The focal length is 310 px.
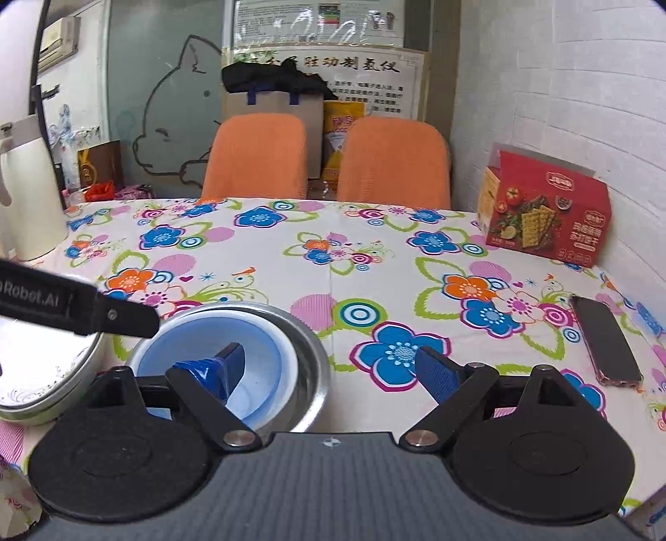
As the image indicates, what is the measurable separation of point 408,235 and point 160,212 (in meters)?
0.458

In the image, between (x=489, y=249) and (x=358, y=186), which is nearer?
(x=489, y=249)

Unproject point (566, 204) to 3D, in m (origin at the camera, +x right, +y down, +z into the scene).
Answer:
(0.371, -0.108, 0.386)

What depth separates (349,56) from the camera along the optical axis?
1.145 meters

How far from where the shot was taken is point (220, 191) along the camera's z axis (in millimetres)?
981

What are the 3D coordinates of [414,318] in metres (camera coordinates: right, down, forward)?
(0.082, 0.047, 0.307)

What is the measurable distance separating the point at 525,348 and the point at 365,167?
0.812 metres

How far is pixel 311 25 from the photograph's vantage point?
1.070 meters

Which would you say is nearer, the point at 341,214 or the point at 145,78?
the point at 341,214

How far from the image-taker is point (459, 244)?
0.461 meters

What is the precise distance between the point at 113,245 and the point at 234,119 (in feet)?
2.316

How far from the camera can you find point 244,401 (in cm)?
21.3

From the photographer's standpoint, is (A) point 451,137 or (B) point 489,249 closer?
(B) point 489,249

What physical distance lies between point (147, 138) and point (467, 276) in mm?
1765

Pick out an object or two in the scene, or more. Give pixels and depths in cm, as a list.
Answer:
- blue bowl (258,357): 21.8 cm

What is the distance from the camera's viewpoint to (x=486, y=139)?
91.9 centimetres

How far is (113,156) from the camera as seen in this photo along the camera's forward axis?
1344mm

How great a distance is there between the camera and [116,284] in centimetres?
32.9
